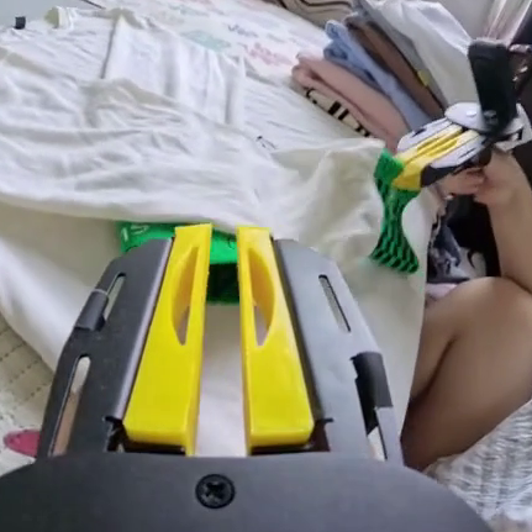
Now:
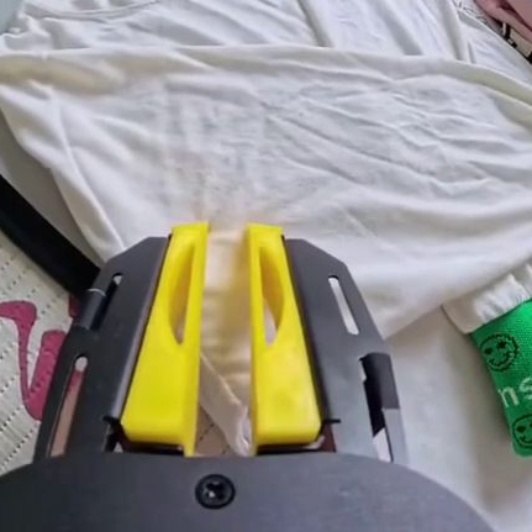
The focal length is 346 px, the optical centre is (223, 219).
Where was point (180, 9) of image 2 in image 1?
[28, 48]
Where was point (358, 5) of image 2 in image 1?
[152, 58]
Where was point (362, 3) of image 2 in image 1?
[157, 58]
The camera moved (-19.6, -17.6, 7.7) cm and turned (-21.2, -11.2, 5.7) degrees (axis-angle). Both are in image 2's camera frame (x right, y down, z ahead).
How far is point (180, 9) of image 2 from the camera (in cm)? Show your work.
In image 1: (28, 48)
Lens distortion: too large to triangulate
Estimated depth ≈ 27.6 cm
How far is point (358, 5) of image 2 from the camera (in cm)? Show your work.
In image 1: (152, 58)
Lens distortion: too large to triangulate
Estimated depth ≈ 30.7 cm
